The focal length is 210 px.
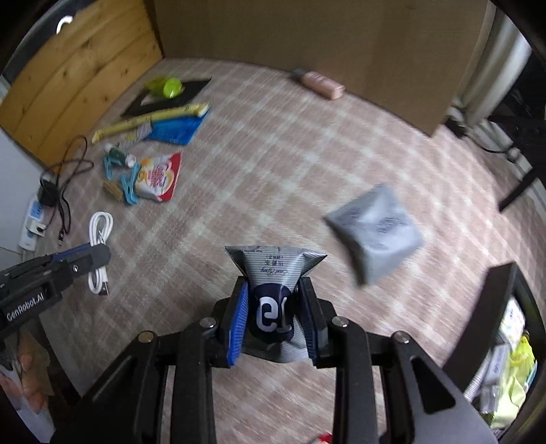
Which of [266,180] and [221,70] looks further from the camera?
[221,70]

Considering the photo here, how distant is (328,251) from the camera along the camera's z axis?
0.162m

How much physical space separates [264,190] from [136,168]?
149 mm

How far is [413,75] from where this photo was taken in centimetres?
14.6

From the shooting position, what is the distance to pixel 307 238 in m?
0.167

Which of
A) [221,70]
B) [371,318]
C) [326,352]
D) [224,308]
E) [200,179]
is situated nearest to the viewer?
[326,352]

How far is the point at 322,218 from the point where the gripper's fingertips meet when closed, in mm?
72

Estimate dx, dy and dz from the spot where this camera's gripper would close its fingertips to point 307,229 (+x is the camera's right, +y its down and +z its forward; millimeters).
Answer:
(26, -35, 40)

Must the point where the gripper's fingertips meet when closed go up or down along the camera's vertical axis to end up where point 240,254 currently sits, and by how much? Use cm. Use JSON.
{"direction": "up", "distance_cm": 2.1}

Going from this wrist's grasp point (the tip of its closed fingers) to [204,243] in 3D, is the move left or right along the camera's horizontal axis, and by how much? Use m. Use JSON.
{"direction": "left", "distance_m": 0.060}

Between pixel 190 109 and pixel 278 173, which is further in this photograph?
pixel 190 109

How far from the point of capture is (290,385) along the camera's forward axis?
0.134 m

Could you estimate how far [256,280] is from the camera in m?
0.112

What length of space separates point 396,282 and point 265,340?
0.117 m

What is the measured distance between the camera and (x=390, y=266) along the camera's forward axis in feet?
0.494

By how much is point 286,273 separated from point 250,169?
0.114 metres

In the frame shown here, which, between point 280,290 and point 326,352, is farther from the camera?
point 280,290

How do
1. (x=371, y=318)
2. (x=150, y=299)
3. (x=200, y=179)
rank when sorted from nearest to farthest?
(x=371, y=318)
(x=150, y=299)
(x=200, y=179)

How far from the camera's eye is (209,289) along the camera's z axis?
0.533 feet

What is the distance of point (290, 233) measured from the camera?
0.169 m

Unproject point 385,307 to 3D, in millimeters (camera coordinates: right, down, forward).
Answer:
(90, 64, 144)

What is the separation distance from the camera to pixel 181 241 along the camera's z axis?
0.177m

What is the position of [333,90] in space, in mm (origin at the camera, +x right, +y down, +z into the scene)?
(72, -163, 204)

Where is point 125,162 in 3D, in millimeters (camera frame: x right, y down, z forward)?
(-187, -82, 208)

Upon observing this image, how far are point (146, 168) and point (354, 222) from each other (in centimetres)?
22.3

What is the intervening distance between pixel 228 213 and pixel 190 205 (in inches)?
1.58

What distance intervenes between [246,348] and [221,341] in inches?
1.65
